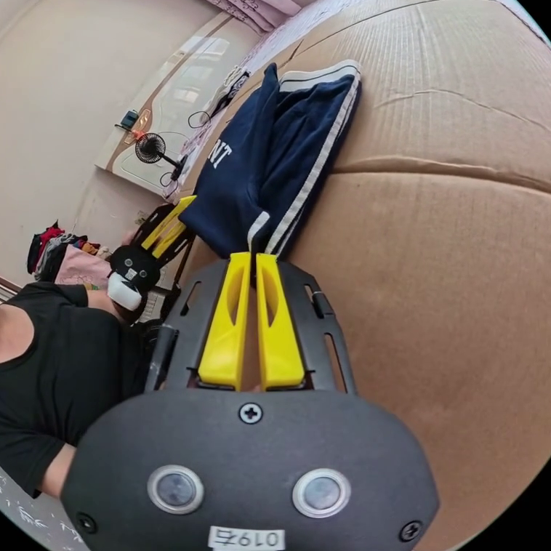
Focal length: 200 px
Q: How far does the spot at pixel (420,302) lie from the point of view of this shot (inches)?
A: 6 inches.
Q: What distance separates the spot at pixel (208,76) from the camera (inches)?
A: 58 inches.
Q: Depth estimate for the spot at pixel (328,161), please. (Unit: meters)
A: 0.24 meters.
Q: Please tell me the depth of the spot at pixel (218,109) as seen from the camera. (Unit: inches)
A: 50 inches.
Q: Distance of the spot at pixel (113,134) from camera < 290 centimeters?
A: Yes.
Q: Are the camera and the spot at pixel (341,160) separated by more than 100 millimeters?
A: Yes.
